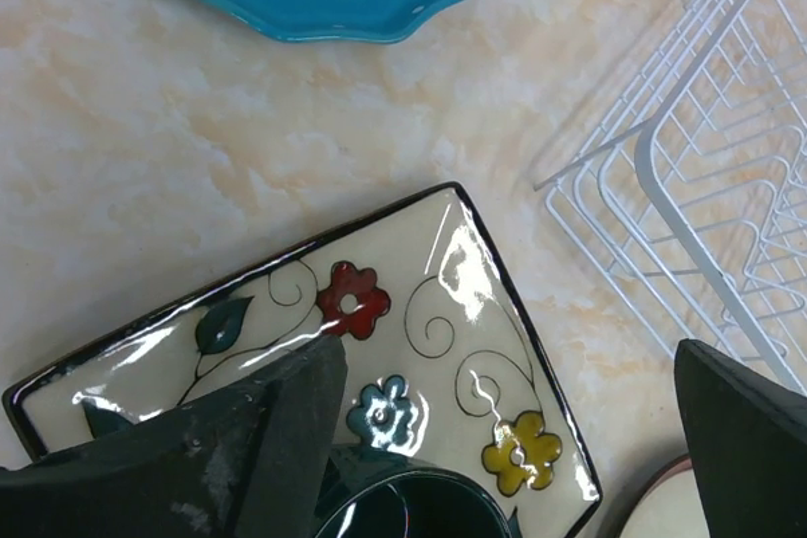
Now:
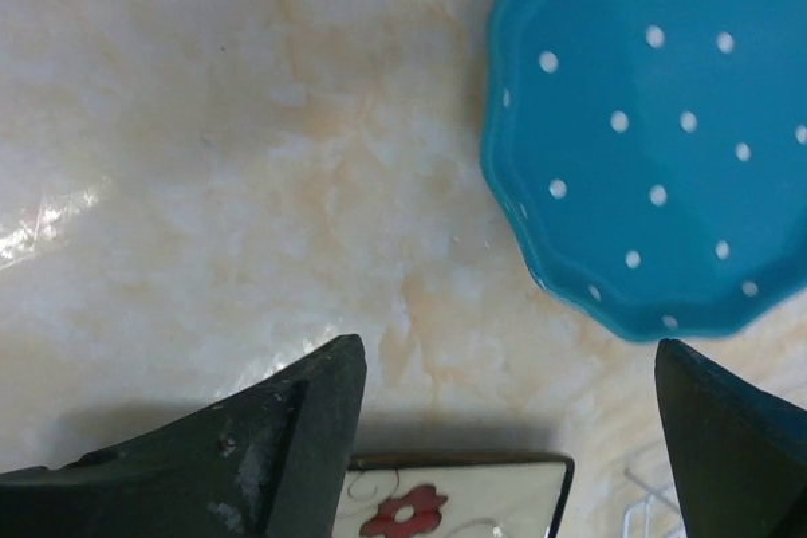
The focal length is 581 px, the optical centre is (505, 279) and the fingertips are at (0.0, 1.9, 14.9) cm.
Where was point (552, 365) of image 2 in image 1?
[386, 130]
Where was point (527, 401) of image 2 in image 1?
[389, 170]
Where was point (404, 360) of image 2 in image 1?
[247, 186]
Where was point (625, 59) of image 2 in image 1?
out of view
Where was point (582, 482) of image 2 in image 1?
[500, 215]
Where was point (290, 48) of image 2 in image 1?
out of view
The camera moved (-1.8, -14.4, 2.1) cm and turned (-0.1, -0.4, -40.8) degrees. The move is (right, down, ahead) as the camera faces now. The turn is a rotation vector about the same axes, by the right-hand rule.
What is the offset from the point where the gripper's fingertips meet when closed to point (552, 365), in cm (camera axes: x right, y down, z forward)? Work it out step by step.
In image 1: (386, 130)
Lens distortion: small
Without the rotation = (386, 130) rotated by (0.1, 0.4, 40.8) degrees = (516, 89)
Disparity in y = 89 - 365 = -276 px
Pixels from centre = 89 - 279 = -190 px
Depth = (focal length * move down - pixels from centre * move ahead) / disparity = (581 * (-14.4) - (-190) * 2.1) / (-276) = (-8366.4 - (-399)) / (-276) = -7967.4 / (-276) = 28.9 cm
Right of the camera = (x - centre x) * depth / focal length = (552 - 505) * 28.9 / 581 = 2.3 cm
Down from the camera = (y - centre y) * depth / focal length = (365 - 279) * 28.9 / 581 = 4.3 cm
Offset = (right, down, depth) - fingertips = (2.3, 4.3, 28.9) - (0.0, 1.9, 14.9) = (2.3, 2.4, 14.0) cm
Between the fingers? no
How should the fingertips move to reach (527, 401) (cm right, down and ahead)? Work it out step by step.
In image 1: (389, 170)
Lens distortion: small
Without the rotation = (389, 170) rotated by (0.1, 0.4, 40.8) degrees = (492, 121)
Disparity in y = 121 - 401 = -280 px
Pixels from centre = 121 - 279 = -158 px
Depth = (focal length * move down - pixels from centre * move ahead) / disparity = (581 * (-14.4) - (-158) * 2.1) / (-280) = (-8366.4 - (-331.8)) / (-280) = -8034.6 / (-280) = 28.7 cm
Right of the camera = (x - centre x) * depth / focal length = (527 - 505) * 28.7 / 581 = 1.1 cm
Down from the camera = (y - centre y) * depth / focal length = (401 - 279) * 28.7 / 581 = 6.0 cm
Offset = (right, down, depth) - fingertips = (1.1, 6.0, 28.7) - (0.0, 1.9, 14.9) = (1.1, 4.1, 13.8) cm
Between the fingers? no
